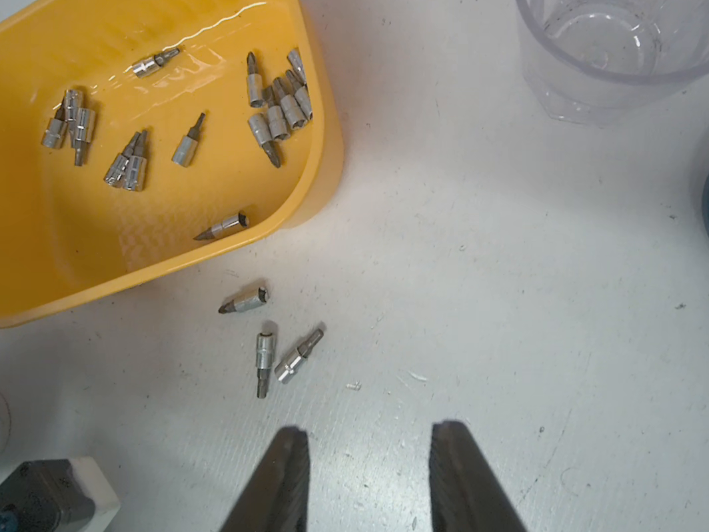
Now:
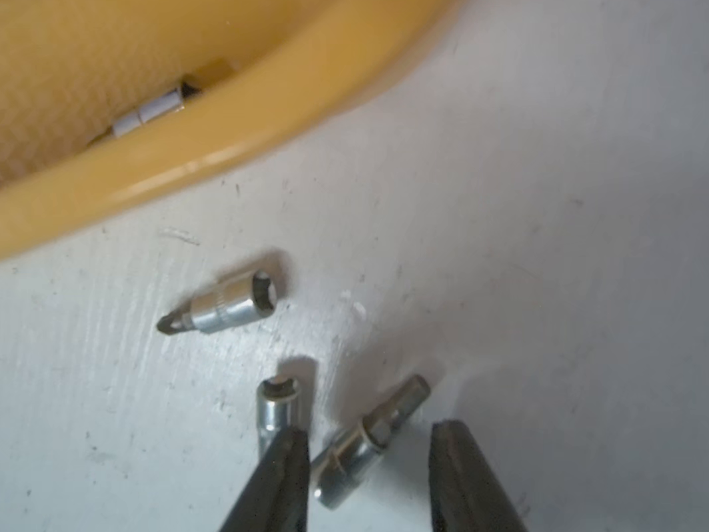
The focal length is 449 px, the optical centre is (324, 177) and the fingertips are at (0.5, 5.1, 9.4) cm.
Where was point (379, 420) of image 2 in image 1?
[303, 346]
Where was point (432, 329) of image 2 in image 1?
[326, 311]
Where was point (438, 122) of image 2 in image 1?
[331, 231]
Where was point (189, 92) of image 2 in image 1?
[241, 217]
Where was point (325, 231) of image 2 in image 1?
[287, 271]
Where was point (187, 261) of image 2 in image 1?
[232, 283]
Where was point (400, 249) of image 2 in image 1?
[315, 279]
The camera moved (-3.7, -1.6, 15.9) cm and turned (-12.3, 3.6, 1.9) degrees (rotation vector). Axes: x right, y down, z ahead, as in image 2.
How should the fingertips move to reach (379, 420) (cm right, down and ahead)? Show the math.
In image 1: (303, 346)
Lens distortion: small
With the camera's turn undone = (303, 346) rotated by (12.3, -3.6, -1.9) degrees = (280, 244)
Shift in y = 244 − 420 = -176 px
Pixels from centre = 244 − 177 = 67 px
Depth = (focal length × move down − pixels from centre × move ahead) ÷ shift = (449 × (-1.6) − 67 × 15.9) ÷ (-176) = (-718.4 − 1065.3) ÷ (-176) = -1783.7 ÷ (-176) = 10.1 cm
Right of the camera ≈ 1.2 cm
Down from the camera ≈ 5.1 cm
From the fingertips = (right, down, depth) − fingertips = (1.2, 5.1, 10.1) − (0.5, 5.1, 9.4) = (0.7, 0.0, 0.7) cm
Between the fingers? maybe
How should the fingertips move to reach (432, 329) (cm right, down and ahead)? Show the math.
In image 1: (326, 311)
Lens distortion: small
With the camera's turn undone = (326, 311) rotated by (12.3, -3.6, -1.9) degrees = (301, 211)
Shift in x = 301 − 432 = -131 px
Pixels from centre = 301 − 324 = -23 px
Depth = (focal length × move right − pixels from centre × move ahead) ÷ shift = (449 × (-3.7) − (-23) × 15.9) ÷ (-131) = (-1661.3 − (-365.7)) ÷ (-131) = -1295.6 ÷ (-131) = 9.9 cm
Right of the camera ≈ 2.3 cm
Down from the camera ≈ 3.1 cm
From the fingertips = (right, down, depth) − fingertips = (2.3, 3.1, 9.9) − (0.5, 5.1, 9.4) = (1.8, -2.0, 0.5) cm
Between the fingers? maybe
